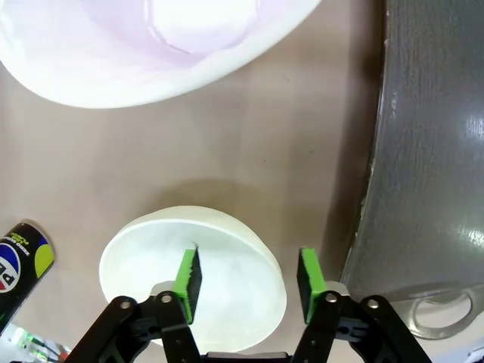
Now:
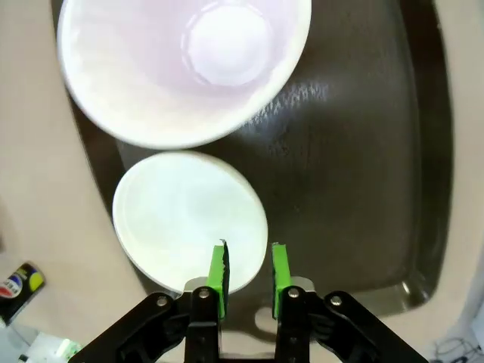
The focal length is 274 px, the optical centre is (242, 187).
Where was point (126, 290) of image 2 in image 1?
hidden
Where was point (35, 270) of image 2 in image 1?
[43, 239]
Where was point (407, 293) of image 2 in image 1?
out of view
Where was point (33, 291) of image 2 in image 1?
[39, 277]
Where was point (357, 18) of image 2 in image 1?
out of view
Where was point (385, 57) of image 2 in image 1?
out of view
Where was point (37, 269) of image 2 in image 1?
[46, 238]
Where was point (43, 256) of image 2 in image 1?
[74, 216]
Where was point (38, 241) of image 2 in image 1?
[75, 186]
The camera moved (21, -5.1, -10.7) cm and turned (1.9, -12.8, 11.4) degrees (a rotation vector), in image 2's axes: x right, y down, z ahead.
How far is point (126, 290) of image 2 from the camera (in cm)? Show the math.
Same point in image 1: hidden, so can't triangulate
Depth by eye ~ 30.0 cm
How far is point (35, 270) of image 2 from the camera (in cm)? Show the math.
Same point in image 1: (43, 239)
Lens distortion: too large to triangulate
Depth by eye ~ 32.5 cm
